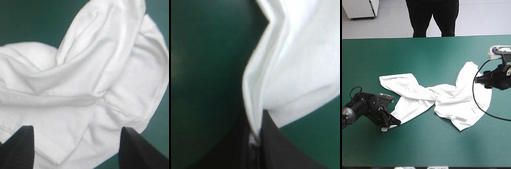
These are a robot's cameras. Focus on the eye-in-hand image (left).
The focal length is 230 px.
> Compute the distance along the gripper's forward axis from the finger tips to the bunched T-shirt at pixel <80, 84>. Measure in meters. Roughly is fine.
0.26 m
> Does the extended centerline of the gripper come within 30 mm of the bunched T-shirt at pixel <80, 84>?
no
